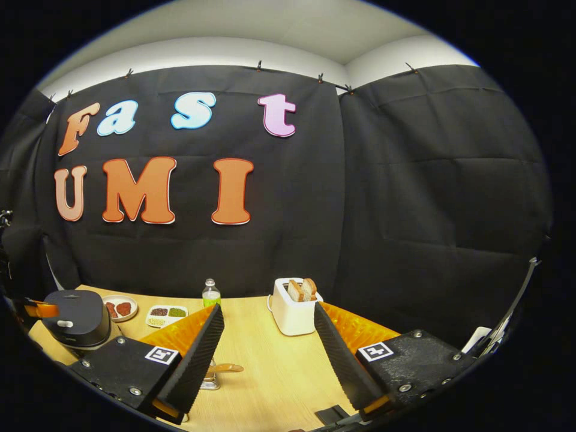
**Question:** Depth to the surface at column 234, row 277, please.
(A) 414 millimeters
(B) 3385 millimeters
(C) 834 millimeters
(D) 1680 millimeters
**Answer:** C

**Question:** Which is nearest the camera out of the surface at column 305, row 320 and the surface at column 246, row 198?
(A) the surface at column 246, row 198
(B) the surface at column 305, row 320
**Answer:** B

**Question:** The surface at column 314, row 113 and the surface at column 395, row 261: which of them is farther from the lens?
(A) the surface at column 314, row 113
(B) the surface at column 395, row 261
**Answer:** A

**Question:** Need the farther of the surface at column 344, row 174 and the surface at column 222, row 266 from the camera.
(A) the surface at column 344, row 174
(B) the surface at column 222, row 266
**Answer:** A

